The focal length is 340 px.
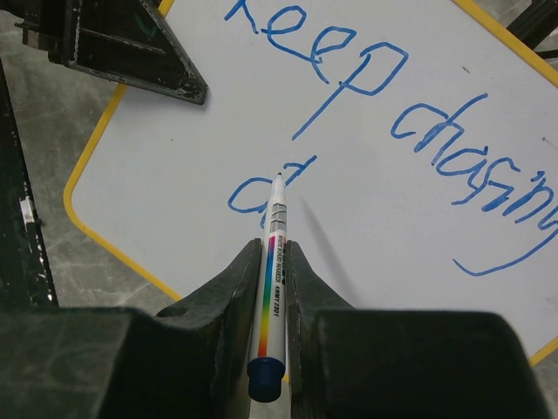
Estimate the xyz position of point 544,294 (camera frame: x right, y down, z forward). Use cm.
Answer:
(17.8, 6.0, 23.3)

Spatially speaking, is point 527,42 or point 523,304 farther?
point 527,42

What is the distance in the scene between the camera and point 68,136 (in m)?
0.37

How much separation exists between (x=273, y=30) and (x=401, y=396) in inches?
8.79

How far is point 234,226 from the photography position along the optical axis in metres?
0.25

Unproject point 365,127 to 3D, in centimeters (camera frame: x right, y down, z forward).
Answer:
(5.2, -5.2, 22.2)

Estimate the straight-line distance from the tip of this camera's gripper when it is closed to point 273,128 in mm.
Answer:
108

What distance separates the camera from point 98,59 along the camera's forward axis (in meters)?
0.21

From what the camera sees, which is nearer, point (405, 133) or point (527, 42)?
point (405, 133)

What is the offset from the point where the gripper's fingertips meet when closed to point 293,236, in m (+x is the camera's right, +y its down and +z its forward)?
(0.011, 0.002, 0.096)

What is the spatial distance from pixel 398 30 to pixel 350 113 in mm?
54

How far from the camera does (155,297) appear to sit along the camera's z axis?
0.32 meters

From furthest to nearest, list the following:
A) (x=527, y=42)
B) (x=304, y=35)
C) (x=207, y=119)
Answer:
(x=527, y=42)
(x=207, y=119)
(x=304, y=35)

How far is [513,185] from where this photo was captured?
21.8 centimetres

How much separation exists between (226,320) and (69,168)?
366 mm

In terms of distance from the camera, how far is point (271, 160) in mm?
235

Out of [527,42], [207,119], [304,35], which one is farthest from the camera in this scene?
[527,42]

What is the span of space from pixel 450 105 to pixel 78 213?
27.5 centimetres

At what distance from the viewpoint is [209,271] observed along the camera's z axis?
26.0cm

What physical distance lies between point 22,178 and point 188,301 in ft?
1.23

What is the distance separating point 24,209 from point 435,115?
38.9 centimetres

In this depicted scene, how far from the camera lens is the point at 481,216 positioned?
22.5 cm

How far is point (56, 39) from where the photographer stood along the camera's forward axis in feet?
0.67

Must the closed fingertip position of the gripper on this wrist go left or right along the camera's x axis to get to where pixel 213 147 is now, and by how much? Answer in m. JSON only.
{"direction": "left", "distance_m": 0.045}

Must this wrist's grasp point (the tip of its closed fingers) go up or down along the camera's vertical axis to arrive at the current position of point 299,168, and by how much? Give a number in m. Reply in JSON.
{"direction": "up", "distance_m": 0.045}

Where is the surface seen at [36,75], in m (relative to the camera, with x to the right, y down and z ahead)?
(-0.290, -0.154, 0.395)
